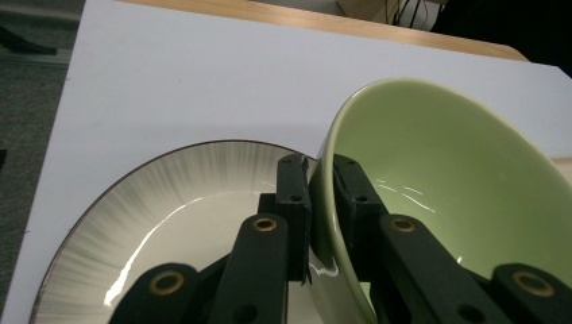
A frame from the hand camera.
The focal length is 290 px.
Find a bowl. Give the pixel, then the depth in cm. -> (447, 177), 13.6cm
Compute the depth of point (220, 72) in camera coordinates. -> approximately 27.2cm
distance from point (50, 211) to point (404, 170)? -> approximately 19.0cm
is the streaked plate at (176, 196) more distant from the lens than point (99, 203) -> yes
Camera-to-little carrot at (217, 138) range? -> no little carrot visible
